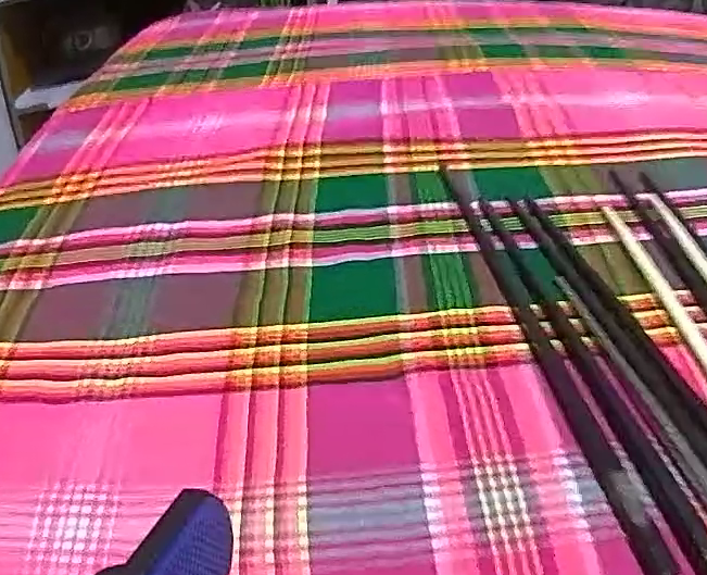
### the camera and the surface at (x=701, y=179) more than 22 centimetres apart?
Yes.

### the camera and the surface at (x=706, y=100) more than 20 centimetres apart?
Yes.

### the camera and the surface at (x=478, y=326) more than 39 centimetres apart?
No.

